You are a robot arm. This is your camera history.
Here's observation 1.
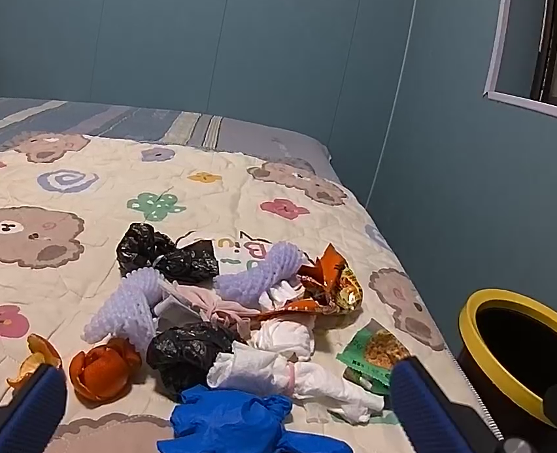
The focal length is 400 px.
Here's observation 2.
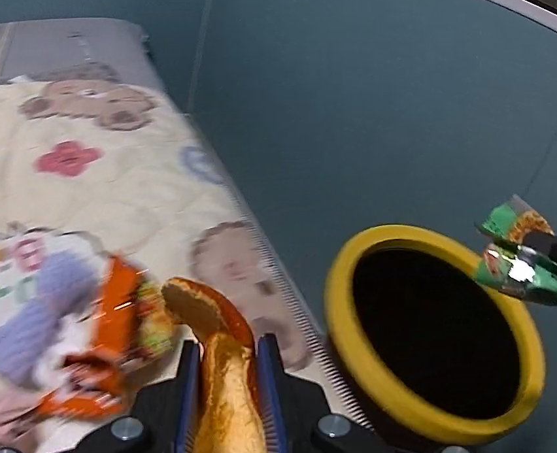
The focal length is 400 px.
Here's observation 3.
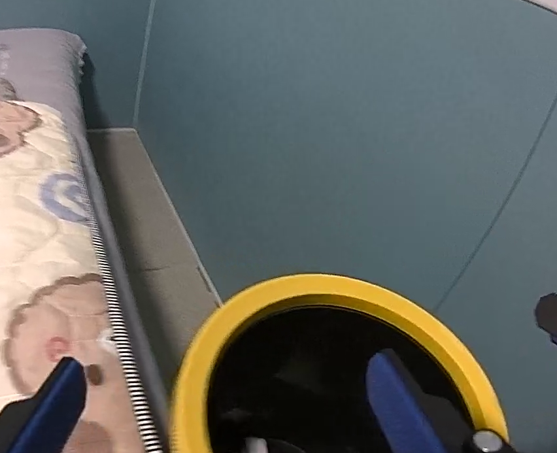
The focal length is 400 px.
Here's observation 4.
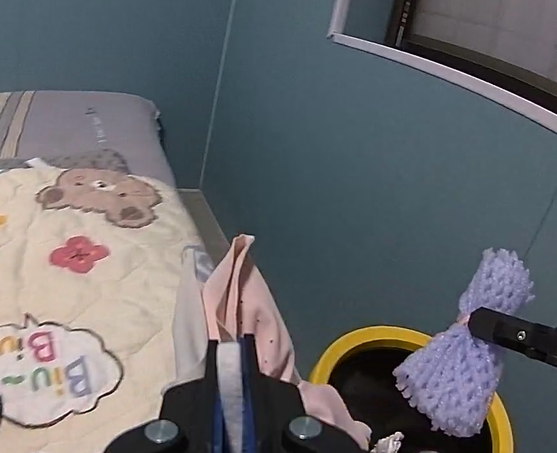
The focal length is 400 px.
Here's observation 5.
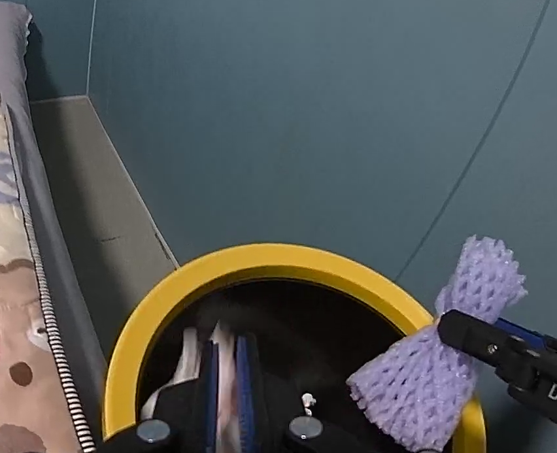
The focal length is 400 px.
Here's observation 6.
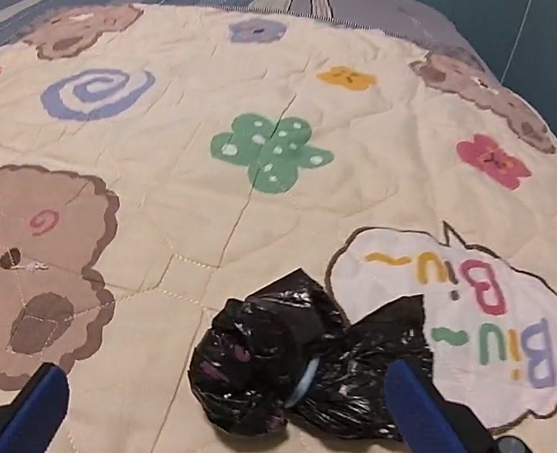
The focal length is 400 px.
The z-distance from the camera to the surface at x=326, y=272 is twenty-four centimetres.
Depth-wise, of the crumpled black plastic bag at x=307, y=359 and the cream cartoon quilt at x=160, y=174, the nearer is the crumpled black plastic bag.
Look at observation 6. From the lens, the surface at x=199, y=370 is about sixteen centimetres away.
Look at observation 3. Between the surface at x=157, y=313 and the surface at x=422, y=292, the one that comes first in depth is the surface at x=422, y=292.
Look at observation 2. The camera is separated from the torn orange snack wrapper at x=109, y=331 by twenty-six centimetres.
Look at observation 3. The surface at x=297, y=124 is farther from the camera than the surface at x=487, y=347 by twenty-eight centimetres.
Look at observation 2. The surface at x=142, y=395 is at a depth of nine centimetres.
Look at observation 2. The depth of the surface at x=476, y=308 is forty-seven centimetres.
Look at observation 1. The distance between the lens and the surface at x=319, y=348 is thirty-nine centimetres.
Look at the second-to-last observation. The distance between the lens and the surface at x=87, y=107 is one hundred forty-five centimetres.
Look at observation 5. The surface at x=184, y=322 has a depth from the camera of twenty-seven centimetres.
